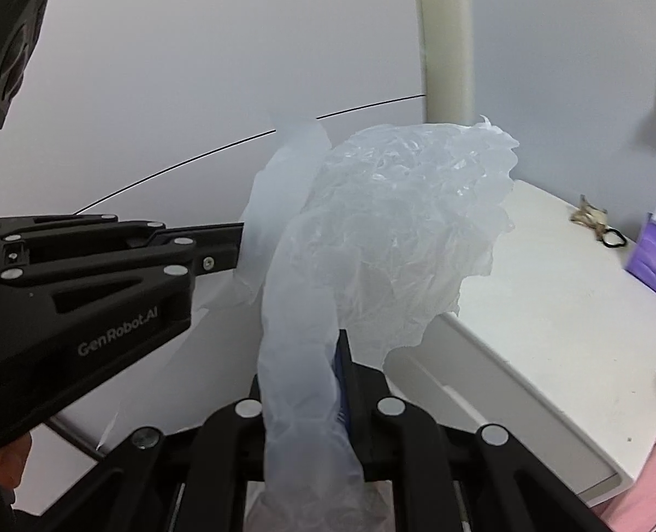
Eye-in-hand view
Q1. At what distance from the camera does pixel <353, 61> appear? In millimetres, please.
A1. 470 mm.

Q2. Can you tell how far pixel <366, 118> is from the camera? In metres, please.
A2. 0.540 m.

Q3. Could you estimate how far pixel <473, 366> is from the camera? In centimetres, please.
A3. 33.4 cm.

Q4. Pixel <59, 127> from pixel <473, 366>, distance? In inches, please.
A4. 21.4 in.

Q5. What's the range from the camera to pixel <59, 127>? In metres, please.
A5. 0.269 m.

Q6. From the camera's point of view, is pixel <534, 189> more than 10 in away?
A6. Yes.

